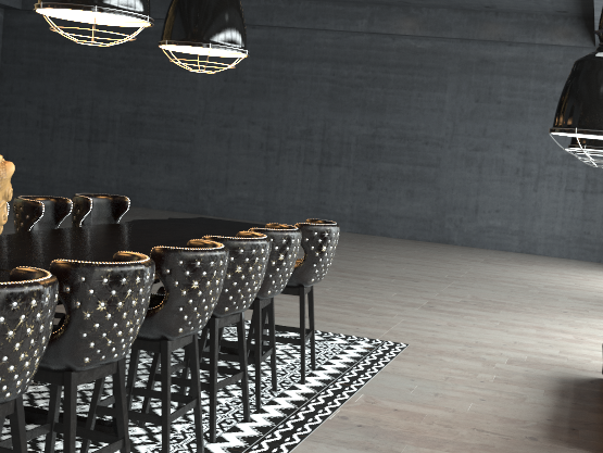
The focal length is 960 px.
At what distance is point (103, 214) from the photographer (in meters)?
7.27

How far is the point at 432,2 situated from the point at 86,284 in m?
14.4

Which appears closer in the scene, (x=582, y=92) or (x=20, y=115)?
(x=582, y=92)

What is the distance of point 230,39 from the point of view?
20.8 ft

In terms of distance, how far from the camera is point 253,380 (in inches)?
256

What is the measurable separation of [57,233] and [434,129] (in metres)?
12.7

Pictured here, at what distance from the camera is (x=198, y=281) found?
442cm

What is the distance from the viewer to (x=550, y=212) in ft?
57.1

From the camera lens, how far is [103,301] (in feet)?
12.1

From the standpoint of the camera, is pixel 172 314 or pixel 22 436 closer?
pixel 22 436

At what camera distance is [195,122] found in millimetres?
19398

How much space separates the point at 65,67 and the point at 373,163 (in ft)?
22.5

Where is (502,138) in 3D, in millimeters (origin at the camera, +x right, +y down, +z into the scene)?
(3703, -1621, 17604)

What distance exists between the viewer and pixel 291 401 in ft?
19.9

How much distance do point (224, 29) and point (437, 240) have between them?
12.3 metres

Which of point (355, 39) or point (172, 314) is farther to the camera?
point (355, 39)

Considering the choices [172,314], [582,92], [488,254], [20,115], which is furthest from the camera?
[20,115]

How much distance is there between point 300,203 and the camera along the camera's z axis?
61.8 feet

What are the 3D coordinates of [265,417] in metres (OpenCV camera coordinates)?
(-0.21, 1.12, 5.65)

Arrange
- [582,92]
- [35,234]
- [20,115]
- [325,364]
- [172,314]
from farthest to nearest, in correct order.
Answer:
[20,115], [325,364], [35,234], [172,314], [582,92]

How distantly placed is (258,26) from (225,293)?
1448cm

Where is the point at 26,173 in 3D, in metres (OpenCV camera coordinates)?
(-5.79, -1.12, 20.61)

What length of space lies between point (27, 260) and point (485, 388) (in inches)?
139
